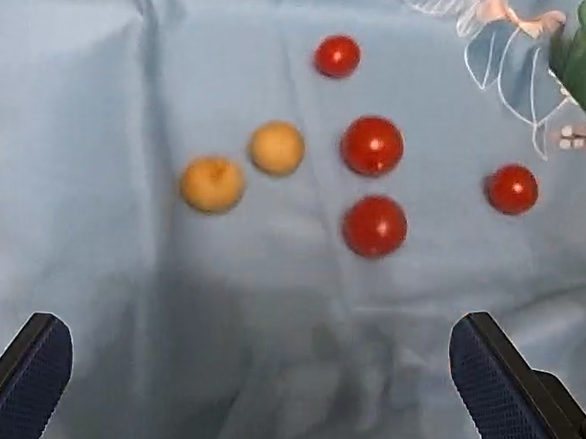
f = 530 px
I'm curious how wide the red tomato near (376,225) is. Report lengths in centimetres.
Answer:
about 2.9 cm
